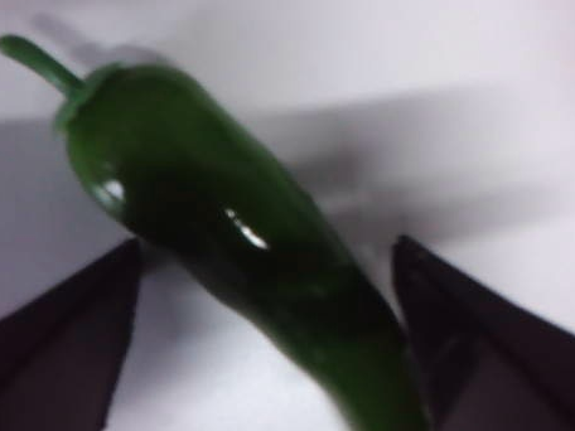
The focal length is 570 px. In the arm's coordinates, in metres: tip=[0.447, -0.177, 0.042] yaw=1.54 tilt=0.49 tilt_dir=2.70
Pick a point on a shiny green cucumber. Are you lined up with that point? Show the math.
Shiny green cucumber: pixel (221, 218)
Spot straight below the gripper: (266, 257)
Offset right in the image ~ -0.011 m
Offset up in the image ~ 0.010 m
Image right, in the arm's axes = (cos(yaw), sin(yaw)) = (cos(1.54), sin(1.54)) = (0.031, 1.000)
Image up, in the arm's axes = (-sin(yaw), cos(yaw)) = (-1.000, 0.031)
Move = offset right * image right + offset up * image up = -0.011 * (0.031, 1.000) + 0.010 * (-1.000, 0.031) = (-0.010, -0.011) m
New position = tip + move = (0.447, -0.177) + (-0.010, -0.011) = (0.437, -0.188) m
Length of the move = sqrt((-0.010)**2 + (-0.011)**2) = 0.015 m
Lined up (within 0.02 m)? 0.015 < 0.02, so yes
